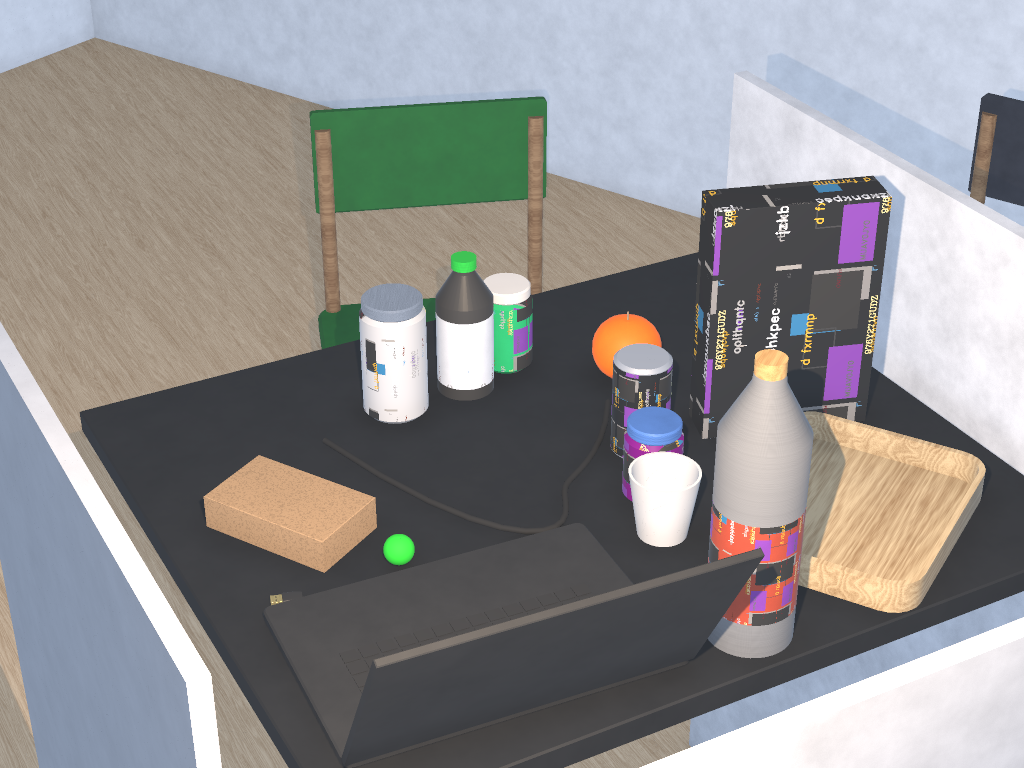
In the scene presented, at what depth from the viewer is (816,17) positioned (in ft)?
13.867

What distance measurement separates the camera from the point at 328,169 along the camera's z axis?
10.329ft

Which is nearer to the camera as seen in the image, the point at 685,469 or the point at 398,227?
the point at 685,469

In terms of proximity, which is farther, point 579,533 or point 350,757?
point 579,533

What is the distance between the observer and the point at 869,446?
6.608 ft

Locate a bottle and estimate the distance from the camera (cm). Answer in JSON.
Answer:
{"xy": [761, 507], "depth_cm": 162.6}

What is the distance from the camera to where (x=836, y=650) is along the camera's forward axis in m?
1.745

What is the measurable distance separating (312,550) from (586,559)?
0.925 ft

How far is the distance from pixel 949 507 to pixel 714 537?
14.81 inches

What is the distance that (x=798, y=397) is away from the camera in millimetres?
2045

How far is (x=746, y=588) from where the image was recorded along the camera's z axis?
167.6 cm

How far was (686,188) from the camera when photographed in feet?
15.322

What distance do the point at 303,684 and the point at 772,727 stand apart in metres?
0.488

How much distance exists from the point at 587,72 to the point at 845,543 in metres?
3.002

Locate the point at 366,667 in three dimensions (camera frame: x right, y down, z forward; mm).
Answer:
(-138, 269, 1689)

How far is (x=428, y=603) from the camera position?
5.813ft

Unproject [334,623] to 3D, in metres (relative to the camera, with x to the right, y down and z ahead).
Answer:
(-0.174, 0.235, 1.745)

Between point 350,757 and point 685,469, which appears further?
point 685,469
